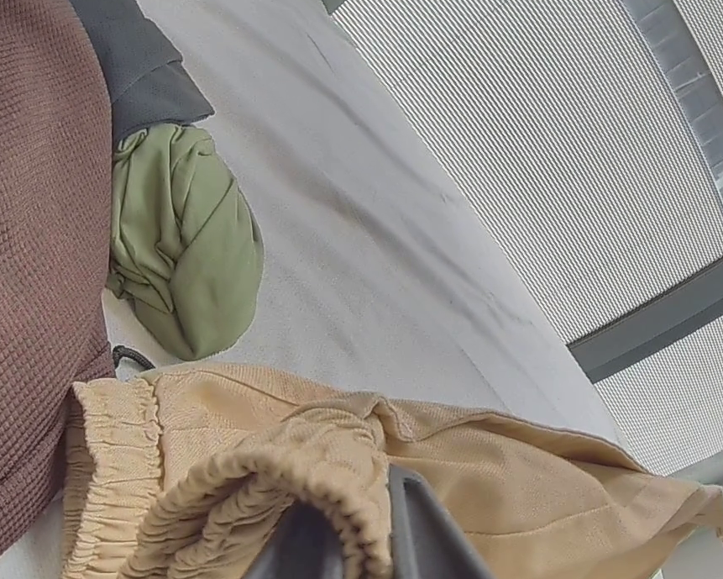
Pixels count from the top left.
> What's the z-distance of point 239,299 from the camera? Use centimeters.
I'd say 22.6cm.
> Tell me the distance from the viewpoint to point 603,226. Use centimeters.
Point 603,226 sits about 121.2cm away.
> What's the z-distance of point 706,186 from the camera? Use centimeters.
I'd estimate 108.8cm.
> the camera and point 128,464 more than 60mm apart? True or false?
true
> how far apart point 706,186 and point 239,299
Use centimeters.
Roughly 144.4cm.
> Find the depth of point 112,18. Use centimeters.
Approximately 18.8cm.
